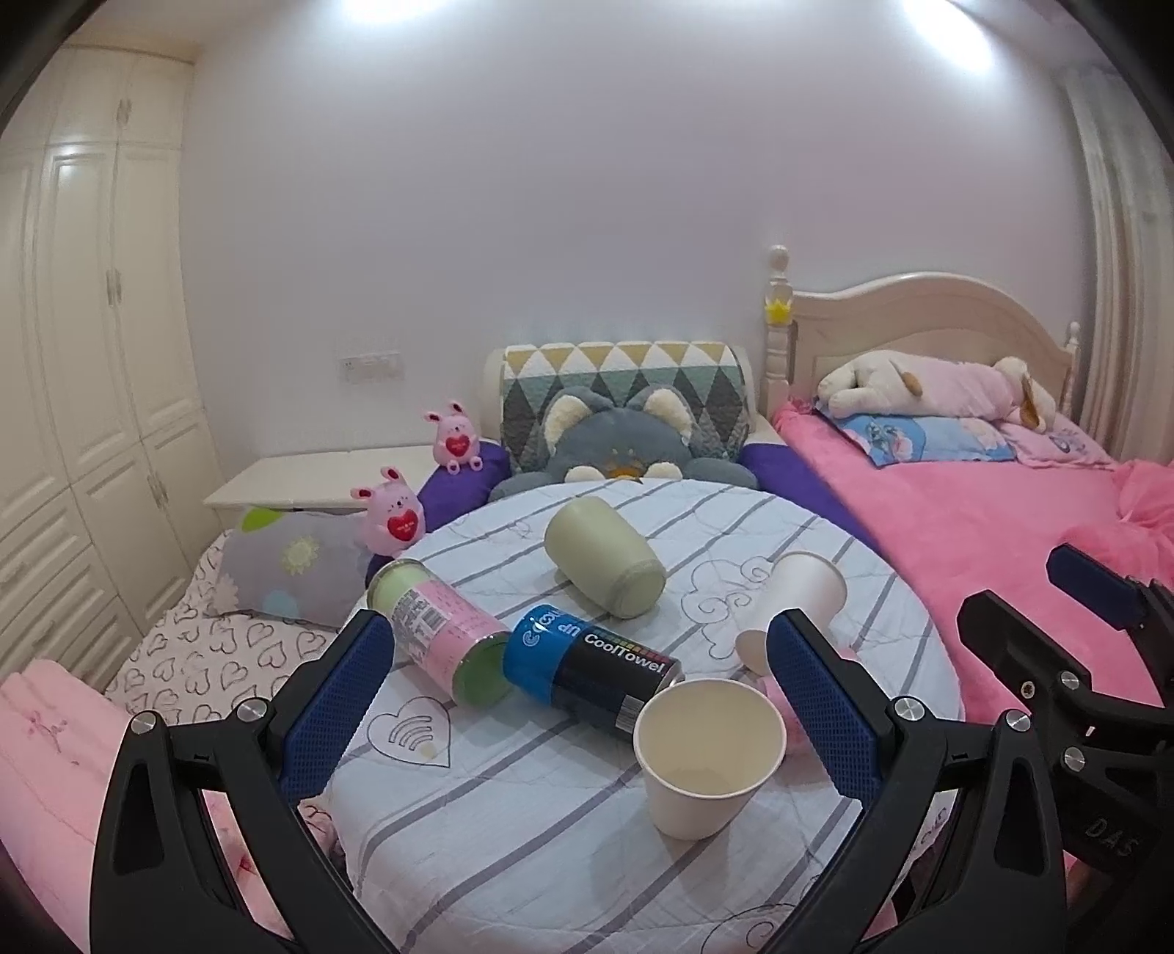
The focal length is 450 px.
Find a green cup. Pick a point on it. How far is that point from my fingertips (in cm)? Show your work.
Where the fingertips would meet: pixel (576, 600), depth: about 13.1 cm
Green cup: pixel (606, 558), depth: about 37.1 cm
Forward = object depth - fingertip depth = 37.1 - 13.1 = 24.0 cm
Right of the fingertips: about 2.5 cm
Down from the fingertips: about 2.8 cm
Distance = sqrt(forward^2 + right^2 + down^2) = sqrt(24.0^2 + 2.5^2 + 2.8^2) = 24.3 cm
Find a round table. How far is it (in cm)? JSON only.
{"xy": [514, 845], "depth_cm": 19.6}
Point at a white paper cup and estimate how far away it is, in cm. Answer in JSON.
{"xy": [706, 756], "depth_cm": 22.4}
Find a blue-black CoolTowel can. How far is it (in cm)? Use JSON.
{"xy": [595, 665], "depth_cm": 26.2}
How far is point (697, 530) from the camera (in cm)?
49.5
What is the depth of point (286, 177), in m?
1.056
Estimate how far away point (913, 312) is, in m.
1.100
